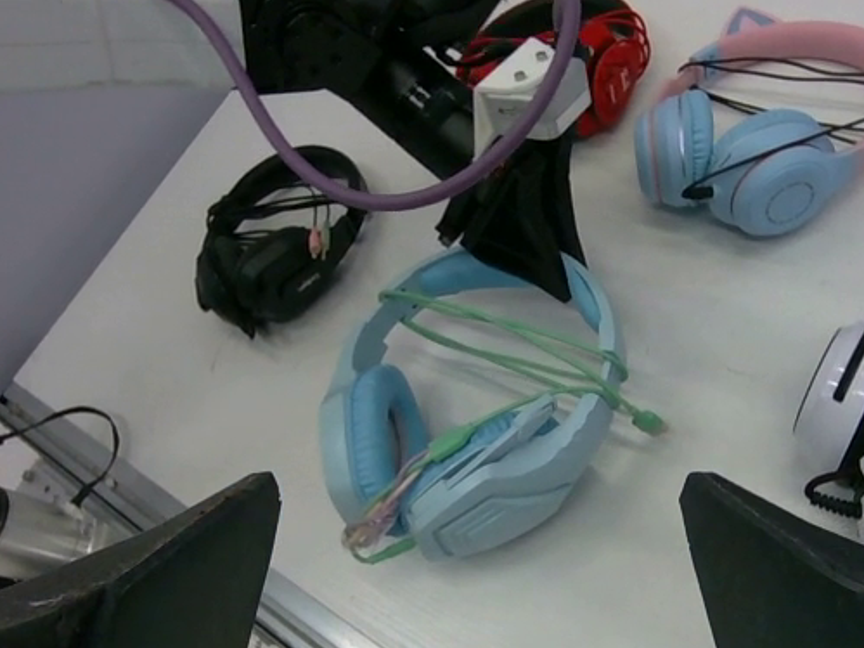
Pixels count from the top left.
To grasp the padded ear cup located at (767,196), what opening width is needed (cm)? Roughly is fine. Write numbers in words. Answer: Seven centimetres.
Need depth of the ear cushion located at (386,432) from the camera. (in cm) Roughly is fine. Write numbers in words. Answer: Forty-four centimetres.
